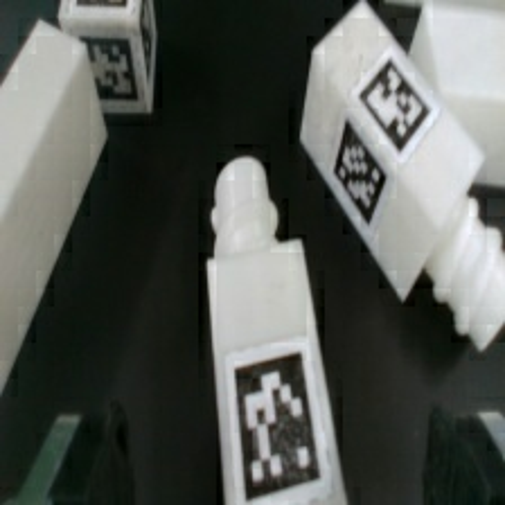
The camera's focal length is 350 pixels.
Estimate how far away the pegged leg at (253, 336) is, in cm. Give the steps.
True size ≈ 3.0 cm
Edges: (215, 342), (317, 327)
Apparent size = √((317 - 215)² + (342 - 327)²) = 103 px
Depth = focal length × true size / apparent size = 350 × 3.0 / 103 = 10.2 cm
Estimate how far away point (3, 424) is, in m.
0.12
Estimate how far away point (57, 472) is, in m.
0.07
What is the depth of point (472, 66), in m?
0.15
